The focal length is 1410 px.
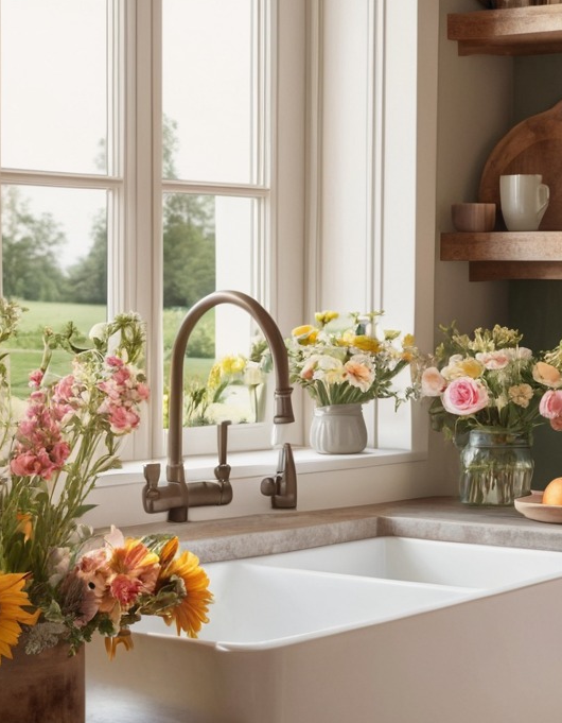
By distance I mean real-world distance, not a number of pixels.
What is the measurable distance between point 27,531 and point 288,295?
171cm

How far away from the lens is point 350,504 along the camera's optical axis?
2.94m

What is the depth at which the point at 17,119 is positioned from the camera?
2.68 meters

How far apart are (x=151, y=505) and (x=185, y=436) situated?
49 centimetres

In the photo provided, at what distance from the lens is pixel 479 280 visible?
327 centimetres

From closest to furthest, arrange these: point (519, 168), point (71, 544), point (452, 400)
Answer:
point (71, 544)
point (452, 400)
point (519, 168)

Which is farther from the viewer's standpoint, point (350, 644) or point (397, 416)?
point (397, 416)

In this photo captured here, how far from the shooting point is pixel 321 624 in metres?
2.32

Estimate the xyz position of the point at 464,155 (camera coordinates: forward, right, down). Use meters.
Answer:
(3.21, 0.42, -0.47)

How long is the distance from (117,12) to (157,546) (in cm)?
155

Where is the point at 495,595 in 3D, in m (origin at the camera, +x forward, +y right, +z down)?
(1.92, 0.29, 0.32)

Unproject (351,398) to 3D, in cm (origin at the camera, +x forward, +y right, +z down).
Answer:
(293, 15, 8)

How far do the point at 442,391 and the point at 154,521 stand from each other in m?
0.67

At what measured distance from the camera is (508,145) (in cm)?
326

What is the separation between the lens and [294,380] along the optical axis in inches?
114

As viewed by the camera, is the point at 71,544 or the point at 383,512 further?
the point at 383,512

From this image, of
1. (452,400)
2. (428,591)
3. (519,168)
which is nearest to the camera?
(428,591)

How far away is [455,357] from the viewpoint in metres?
2.84

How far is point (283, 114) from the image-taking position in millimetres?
3146

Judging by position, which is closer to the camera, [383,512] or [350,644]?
[350,644]

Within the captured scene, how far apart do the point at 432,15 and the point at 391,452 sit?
3.15 feet

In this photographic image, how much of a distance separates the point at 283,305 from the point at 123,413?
163 cm

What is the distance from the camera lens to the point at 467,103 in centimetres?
322
